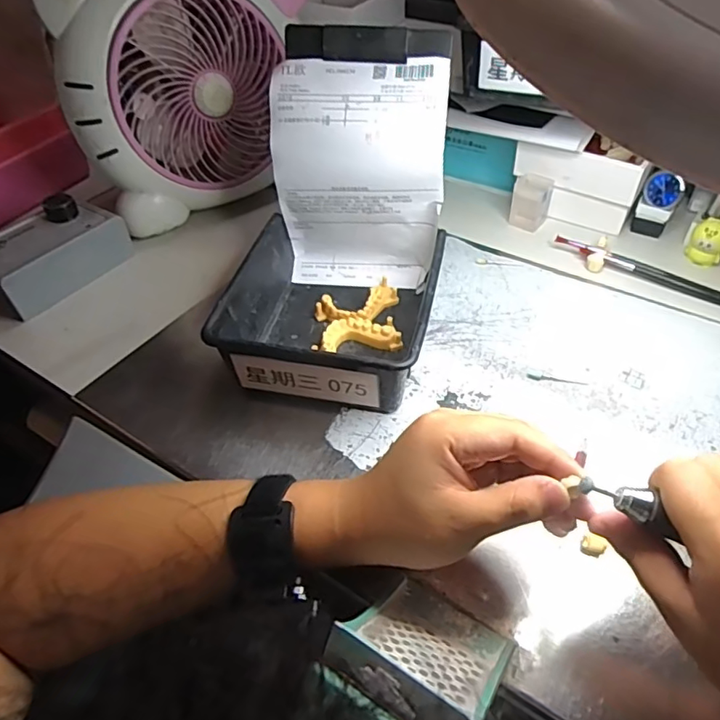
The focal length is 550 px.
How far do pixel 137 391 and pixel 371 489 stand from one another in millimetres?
264

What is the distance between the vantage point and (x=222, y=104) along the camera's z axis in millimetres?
573

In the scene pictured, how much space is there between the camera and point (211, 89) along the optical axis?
556mm

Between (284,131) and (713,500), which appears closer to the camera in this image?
(713,500)

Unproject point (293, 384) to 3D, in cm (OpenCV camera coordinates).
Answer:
(-5.1, 2.0, 42.9)

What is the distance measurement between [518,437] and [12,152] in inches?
26.70

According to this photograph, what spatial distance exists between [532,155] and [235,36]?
0.34 metres

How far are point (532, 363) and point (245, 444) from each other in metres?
0.24

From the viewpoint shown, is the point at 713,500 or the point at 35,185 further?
the point at 35,185

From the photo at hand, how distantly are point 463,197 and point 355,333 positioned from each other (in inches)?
10.95

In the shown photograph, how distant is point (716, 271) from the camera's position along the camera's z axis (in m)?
0.53

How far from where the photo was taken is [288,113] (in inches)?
18.43

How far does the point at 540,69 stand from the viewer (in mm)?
186

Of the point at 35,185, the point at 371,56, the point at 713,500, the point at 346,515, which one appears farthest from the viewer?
the point at 35,185

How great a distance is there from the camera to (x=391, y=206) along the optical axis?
486mm

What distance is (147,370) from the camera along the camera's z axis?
0.48 m

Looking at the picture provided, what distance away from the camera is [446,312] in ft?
1.67

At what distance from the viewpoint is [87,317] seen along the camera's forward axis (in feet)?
1.80

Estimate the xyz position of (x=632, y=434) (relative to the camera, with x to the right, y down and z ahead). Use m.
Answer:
(0.205, 0.056, 0.401)

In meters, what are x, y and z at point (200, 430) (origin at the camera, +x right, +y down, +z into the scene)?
(-0.126, 0.056, 0.442)

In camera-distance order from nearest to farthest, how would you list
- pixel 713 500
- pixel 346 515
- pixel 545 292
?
pixel 713 500 < pixel 346 515 < pixel 545 292

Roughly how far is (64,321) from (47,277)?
0.163ft
